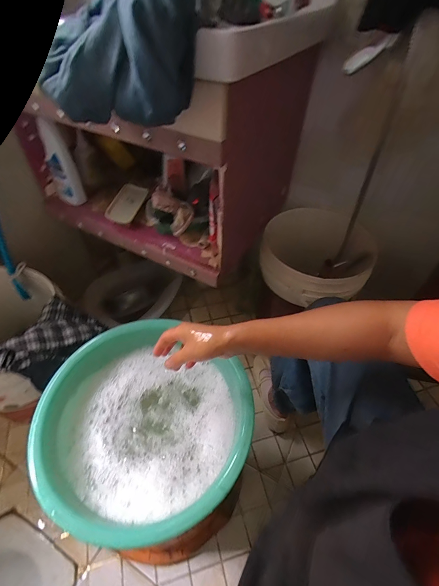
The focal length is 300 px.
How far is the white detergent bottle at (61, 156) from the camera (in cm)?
75.4
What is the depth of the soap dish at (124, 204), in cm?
77.1
